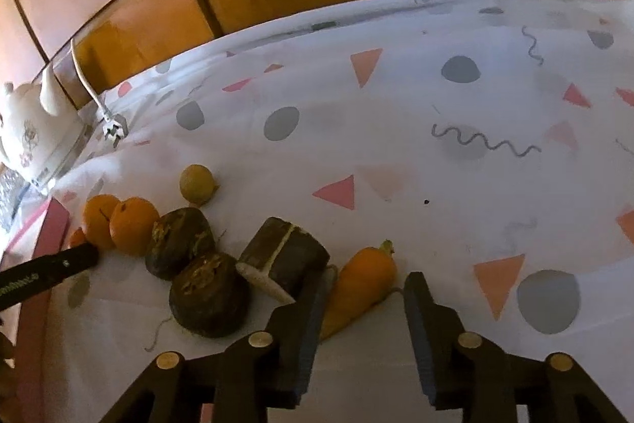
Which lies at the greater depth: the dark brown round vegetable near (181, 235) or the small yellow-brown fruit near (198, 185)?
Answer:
The small yellow-brown fruit
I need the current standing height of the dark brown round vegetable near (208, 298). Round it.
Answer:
Approximately 0.02m
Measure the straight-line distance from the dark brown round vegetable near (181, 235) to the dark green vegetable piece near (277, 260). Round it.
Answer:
Approximately 0.07m
